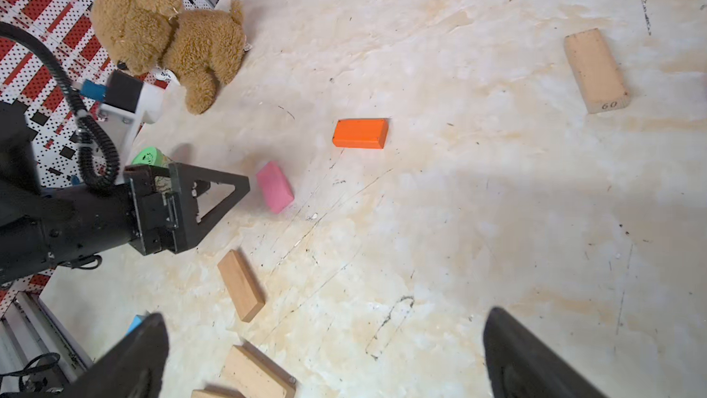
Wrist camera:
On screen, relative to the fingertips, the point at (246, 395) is lower.
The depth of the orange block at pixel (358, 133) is 36.3 cm.
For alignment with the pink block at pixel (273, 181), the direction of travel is left.
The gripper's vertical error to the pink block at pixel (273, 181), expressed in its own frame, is 12.4 cm down.
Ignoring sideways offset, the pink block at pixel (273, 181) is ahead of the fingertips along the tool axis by 28.2 cm.
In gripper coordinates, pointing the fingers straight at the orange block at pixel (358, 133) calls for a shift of 4.3 cm to the right and 5.8 cm down.
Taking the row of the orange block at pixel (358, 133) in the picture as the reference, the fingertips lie below it.
